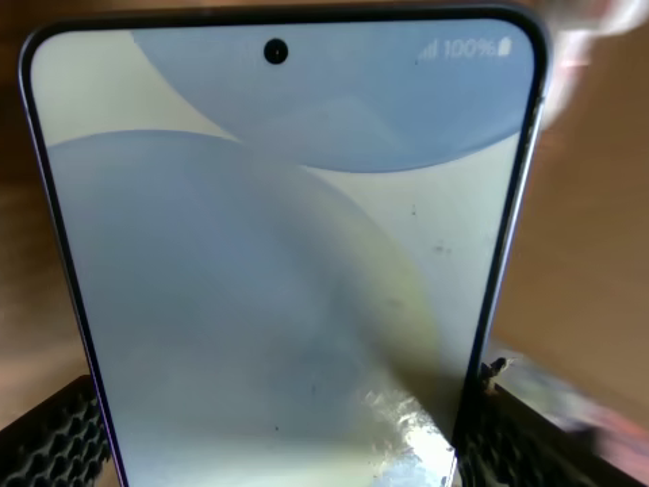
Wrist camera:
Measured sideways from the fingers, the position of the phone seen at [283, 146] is 4 millimetres to the right.
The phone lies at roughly 66 millimetres from the camera.
